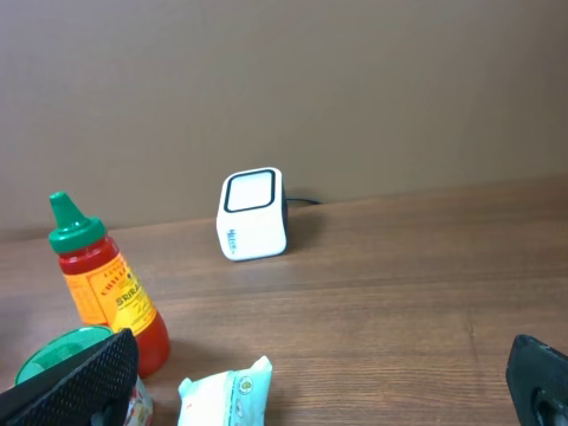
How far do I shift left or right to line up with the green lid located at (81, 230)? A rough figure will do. 19 centimeters to the left
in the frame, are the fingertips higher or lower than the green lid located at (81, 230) lower
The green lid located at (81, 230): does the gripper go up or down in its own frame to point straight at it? down
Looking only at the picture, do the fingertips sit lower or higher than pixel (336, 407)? higher
